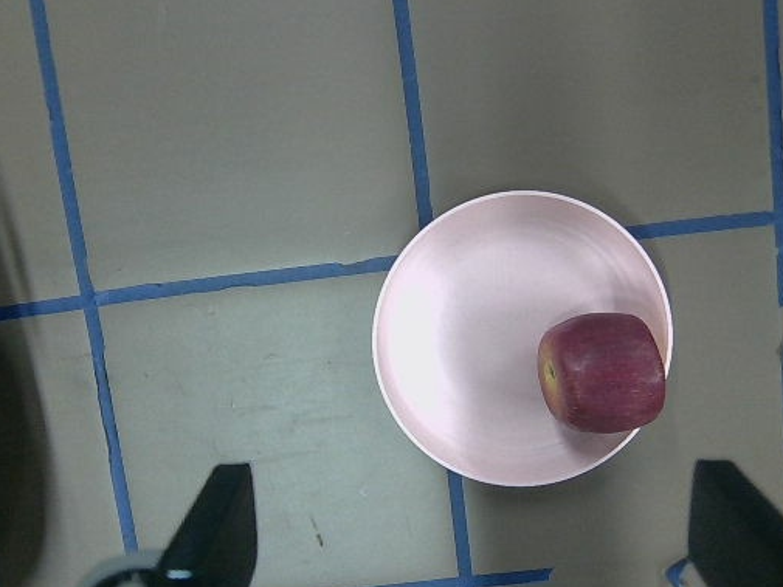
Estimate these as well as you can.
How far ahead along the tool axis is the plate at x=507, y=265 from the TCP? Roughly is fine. 13 inches
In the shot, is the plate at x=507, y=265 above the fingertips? yes
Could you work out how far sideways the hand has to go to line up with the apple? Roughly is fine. right: 4 inches
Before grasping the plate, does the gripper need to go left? no
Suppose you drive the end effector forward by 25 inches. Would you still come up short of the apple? no
